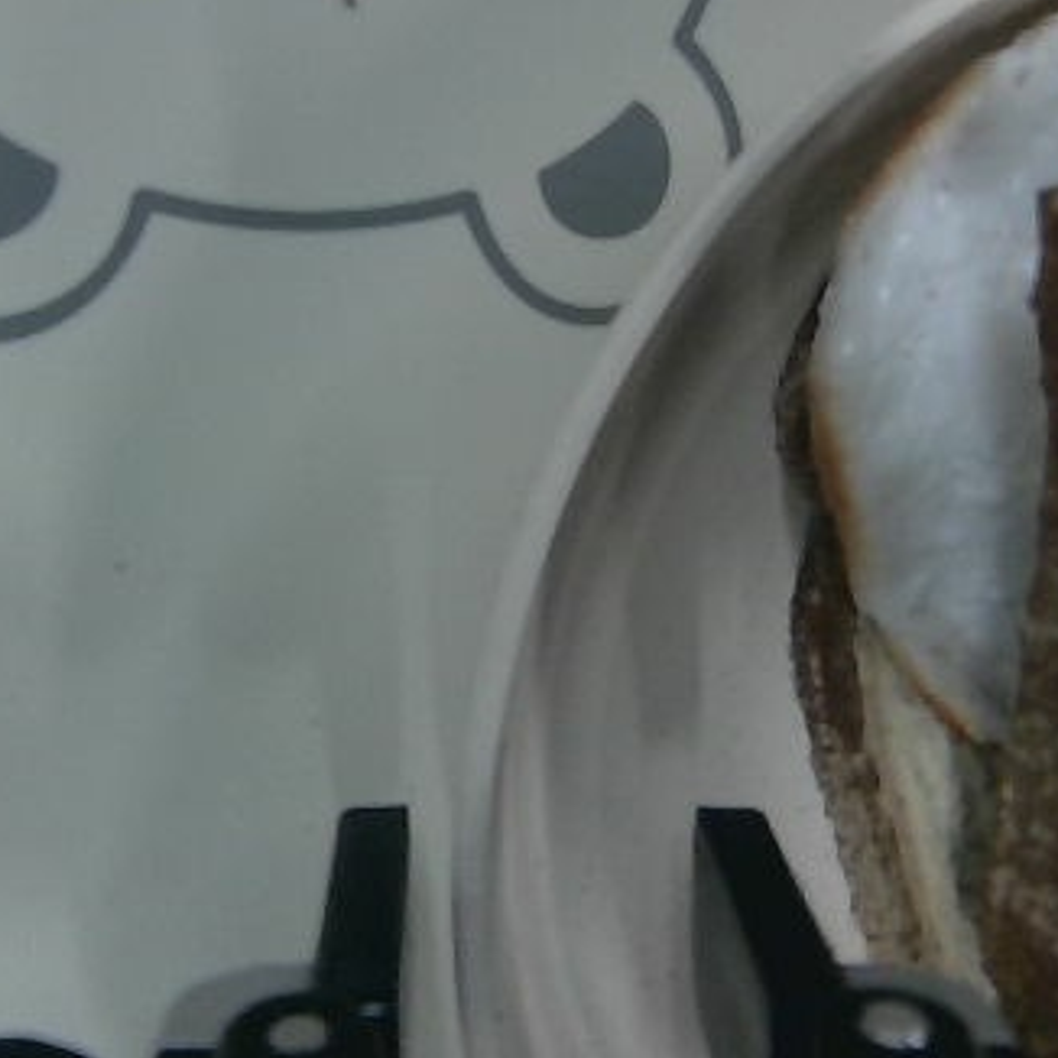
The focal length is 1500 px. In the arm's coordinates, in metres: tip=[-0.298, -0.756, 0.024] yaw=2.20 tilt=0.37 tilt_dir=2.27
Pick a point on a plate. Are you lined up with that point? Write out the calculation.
Plate: pixel (644, 676)
Spot straight below the gripper: (514, 871)
Gap right in the picture ≈ 0.018 m
Gap up in the picture ≈ 0.021 m
Picture right, in the arm's axes = (cos(yaw), sin(yaw)) = (cos(2.20), sin(2.20)) = (-0.589, 0.808)
Picture up, in the arm's axes = (-sin(yaw), cos(yaw)) = (-0.808, -0.589)
Move = gap right · picture right + gap up · picture up = 0.018 · (-0.589, 0.808) + 0.021 · (-0.808, -0.589) = (-0.028, 0.002) m
New position = tip + move = (-0.298, -0.756) + (-0.028, 0.002) = (-0.326, -0.754) m
Length of the move = √((-0.028)² + 0.002²) = 0.028 m
Lined up (within 0.02 m)? 0.028 ≥ 0.02, so no
